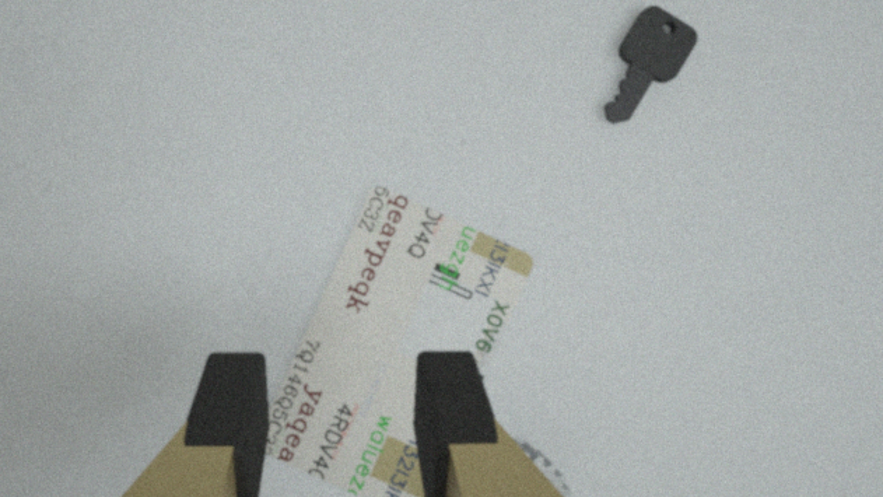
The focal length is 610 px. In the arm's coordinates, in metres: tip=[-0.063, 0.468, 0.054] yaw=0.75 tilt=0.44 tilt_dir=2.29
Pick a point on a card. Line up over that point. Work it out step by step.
Card: pixel (375, 339)
Going straight down, the gripper lands at: (338, 339)
Gap right in the picture ~ 0.011 m
Gap up in the picture ~ 0.000 m
Picture right, in the arm's axes = (cos(yaw), sin(yaw)) = (cos(0.75), sin(0.75)) = (0.732, 0.682)
Picture up, in the arm's axes = (-sin(yaw), cos(yaw)) = (-0.682, 0.732)
Move = gap right * picture right + gap up * picture up = 0.011 * (0.732, 0.682) + 0.000 * (-0.682, 0.732) = (0.008, 0.008) m
Target = tip + move = (-0.063, 0.468) + (0.008, 0.008) = (-0.055, 0.476) m
Length of the move = sqrt(0.008**2 + 0.008**2) = 0.011 m
Already lined up (within 0.02 m)? 0.011 < 0.02, so yes
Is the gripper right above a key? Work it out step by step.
Key: pixel (650, 58)
Going straight down, the gripper lands at: (338, 339)
Gap right in the picture ~ 0.095 m
Gap up in the picture ~ 0.085 m
Picture right, in the arm's axes = (cos(yaw), sin(yaw)) = (cos(0.75), sin(0.75)) = (0.732, 0.682)
Picture up, in the arm's axes = (-sin(yaw), cos(yaw)) = (-0.682, 0.732)
Move = gap right * picture right + gap up * picture up = 0.095 * (0.732, 0.682) + 0.085 * (-0.682, 0.732) = (0.012, 0.127) m
Target = tip + move = (-0.063, 0.468) + (0.012, 0.127) = (-0.051, 0.595) m
Length of the move = sqrt(0.012**2 + 0.127**2) = 0.128 m
Lined up (within 0.02 m)? 0.128 >= 0.02, so no
